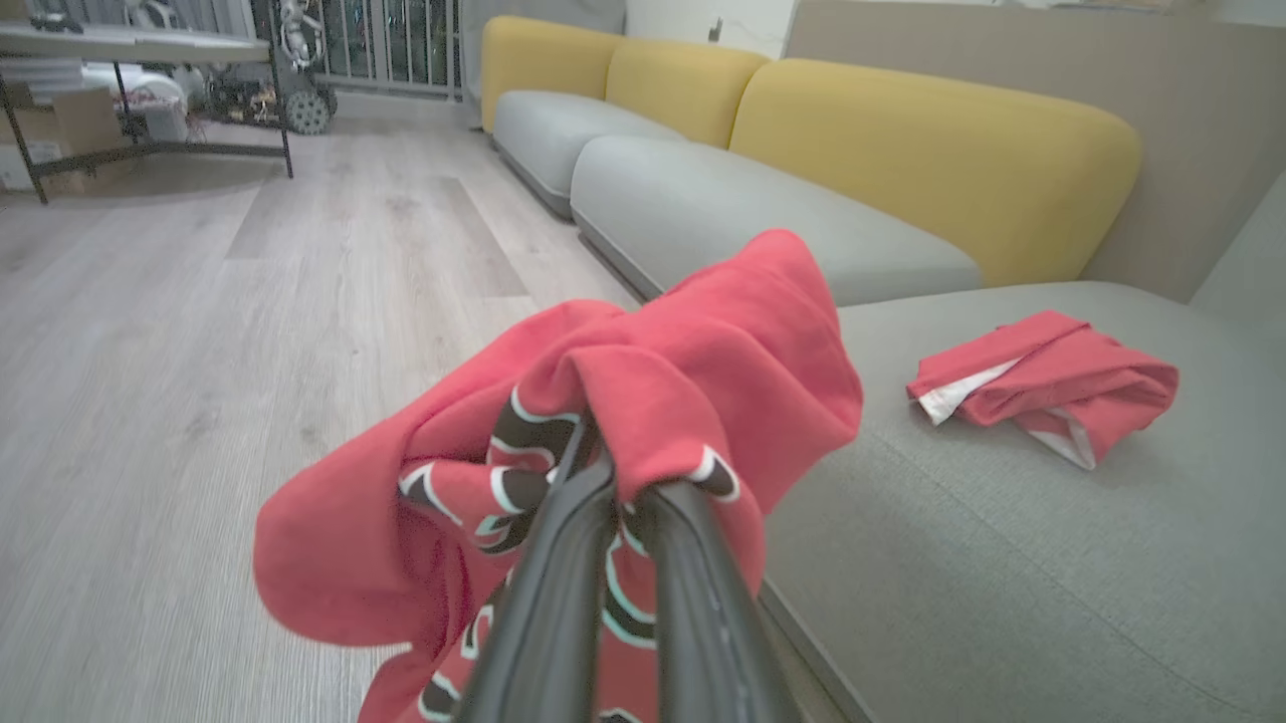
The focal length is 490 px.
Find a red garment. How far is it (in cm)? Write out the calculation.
Position in the image: (1047, 373)
Edge pixels: (1029, 433), (1063, 315)
Span in pixels = sqrt((1063 - 1029)**2 + (433 - 315)**2) = 123 px
True span ~ 11.1 cm
Depth = focal length * true span / span in pixels = 490 * 11.1 / 123 = 44.2 cm
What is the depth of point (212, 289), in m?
1.109
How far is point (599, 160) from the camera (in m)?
1.527
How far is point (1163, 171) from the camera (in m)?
0.988
